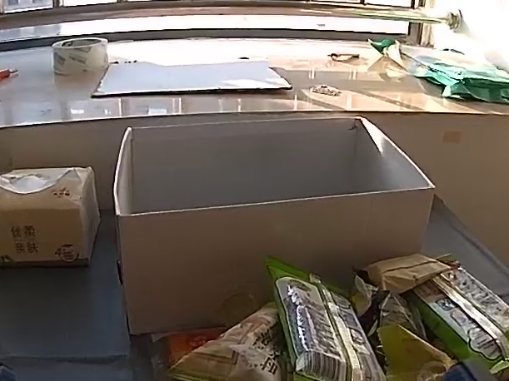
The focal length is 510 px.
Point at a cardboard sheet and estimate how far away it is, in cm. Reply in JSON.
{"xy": [245, 76], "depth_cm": 75.6}
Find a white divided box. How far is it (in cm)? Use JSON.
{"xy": [291, 177], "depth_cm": 63.1}
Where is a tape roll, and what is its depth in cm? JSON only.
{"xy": [78, 53], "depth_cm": 79.4}
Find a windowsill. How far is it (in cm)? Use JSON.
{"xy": [366, 83], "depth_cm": 78.6}
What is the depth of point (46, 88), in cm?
71.9
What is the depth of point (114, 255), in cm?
54.4
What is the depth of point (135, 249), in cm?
39.6
